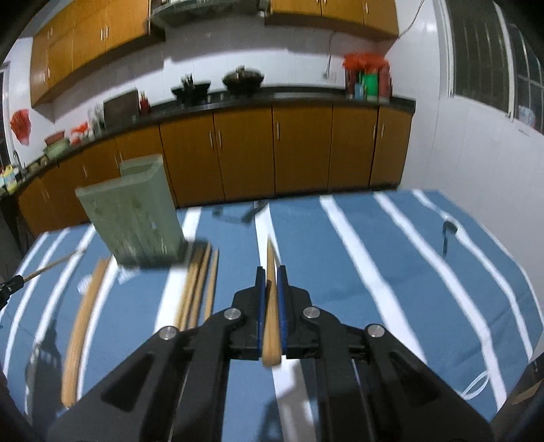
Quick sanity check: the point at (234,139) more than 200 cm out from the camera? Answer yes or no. no
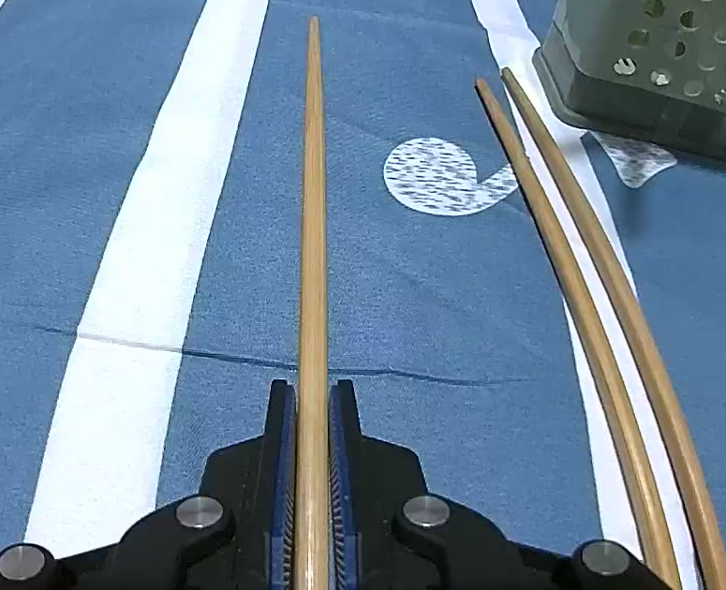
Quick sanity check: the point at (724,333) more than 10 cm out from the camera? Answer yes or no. yes
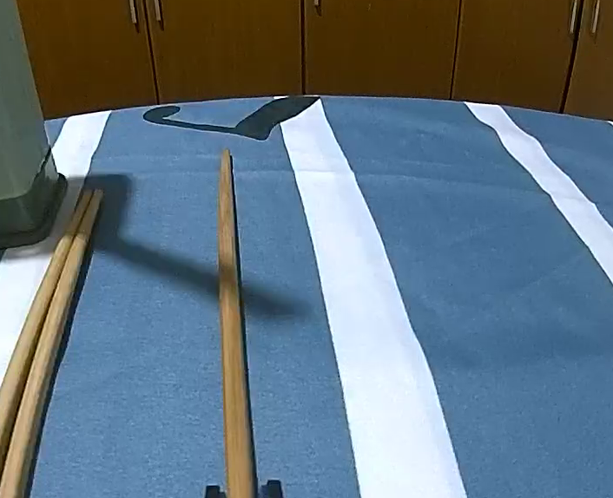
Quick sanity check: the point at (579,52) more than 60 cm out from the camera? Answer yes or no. yes
